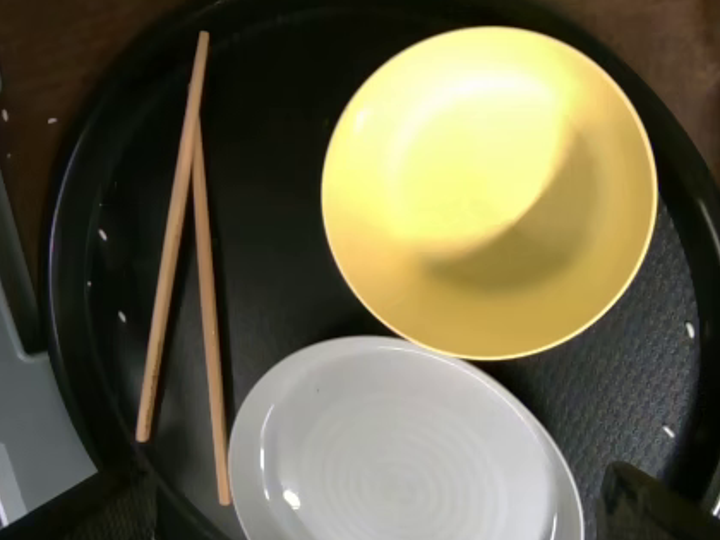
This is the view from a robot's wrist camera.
Along where the gripper points, the separation between its tips and the pale plate at column 405, row 492 is 150mm.
Along where the gripper points, the separation between its tips and the black tray at column 306, row 31 is 204mm.
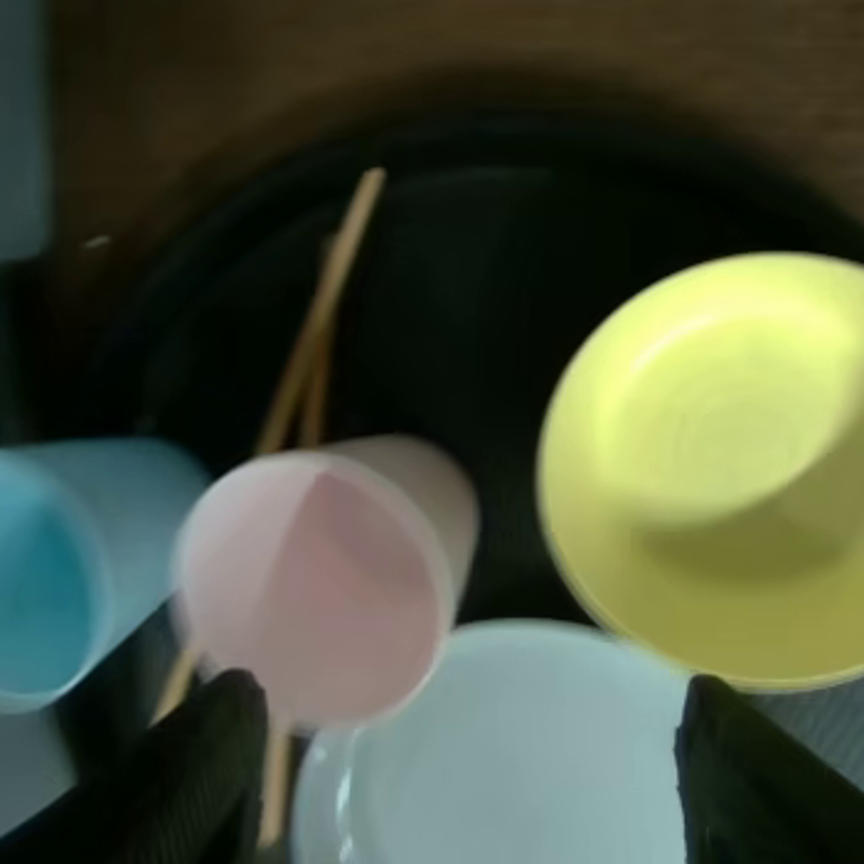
Along where the gripper points, the separation between its tips and the light-blue cup is 148mm.
Along where the gripper points, the separation between its tips and the round black tray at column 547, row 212 is 193mm.
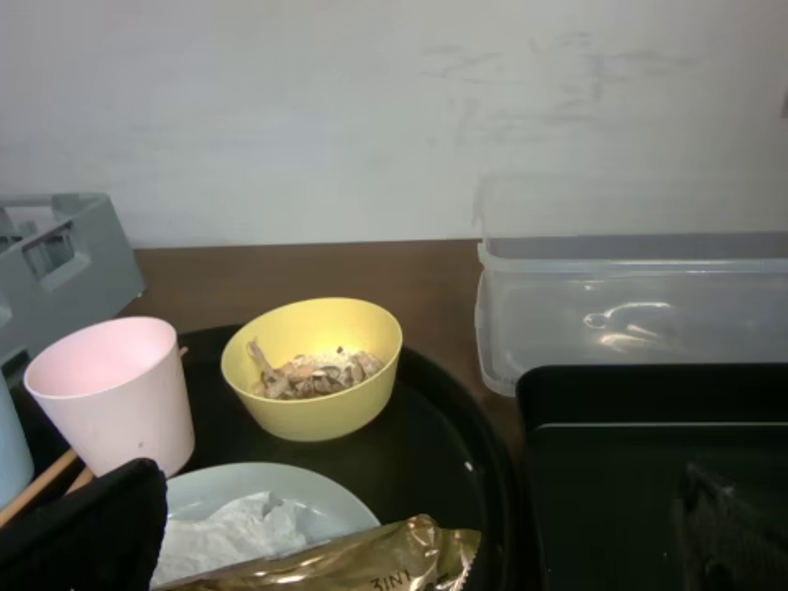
Along where the gripper points, the separation between its tips and the round black tray at column 422, row 462 is 178mm.
Along where the gripper points, the separation between its tips and the plate at column 339, row 516 is 131mm.
